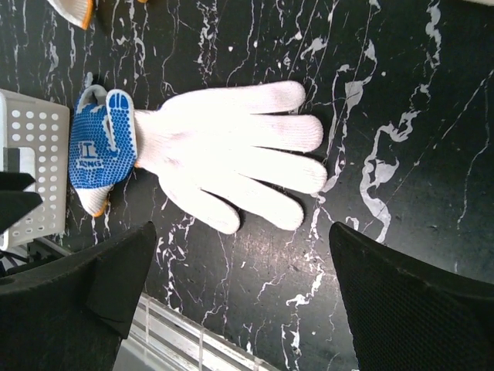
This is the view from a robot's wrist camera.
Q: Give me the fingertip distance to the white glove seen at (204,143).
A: It's 16.3 cm.
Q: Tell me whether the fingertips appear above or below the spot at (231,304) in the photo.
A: In the photo, the fingertips are above the spot at (231,304).
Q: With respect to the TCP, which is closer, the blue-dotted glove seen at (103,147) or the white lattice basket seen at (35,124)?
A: That's the blue-dotted glove.
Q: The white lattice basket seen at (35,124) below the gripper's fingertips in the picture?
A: No.
